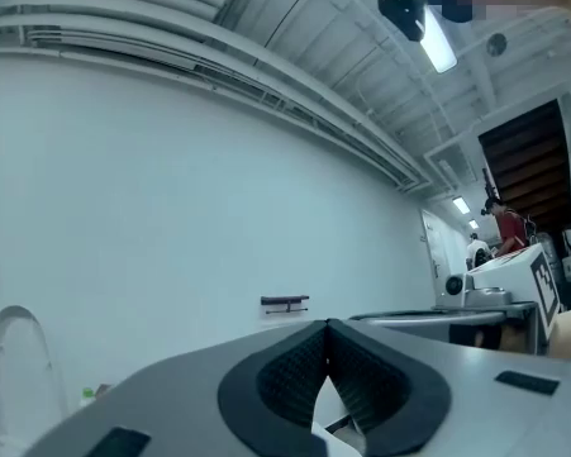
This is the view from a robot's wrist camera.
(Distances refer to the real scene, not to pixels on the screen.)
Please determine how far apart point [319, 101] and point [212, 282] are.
67.6 in
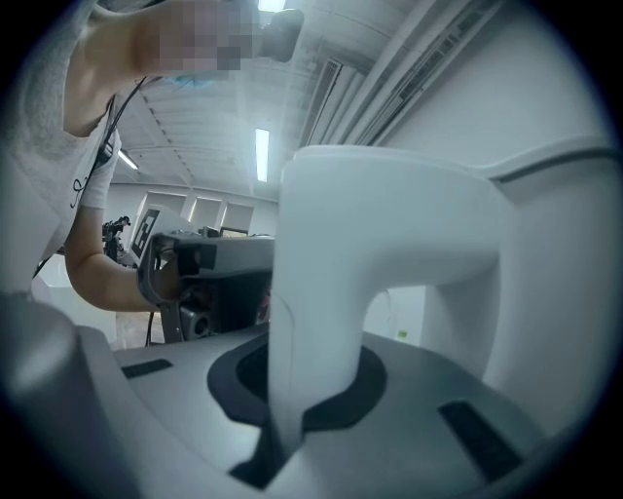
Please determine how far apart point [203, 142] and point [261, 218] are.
77.5 in
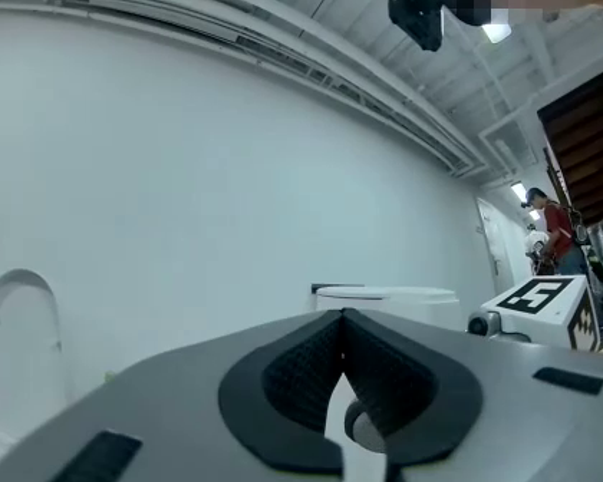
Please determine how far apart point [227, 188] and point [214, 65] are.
35.8 in
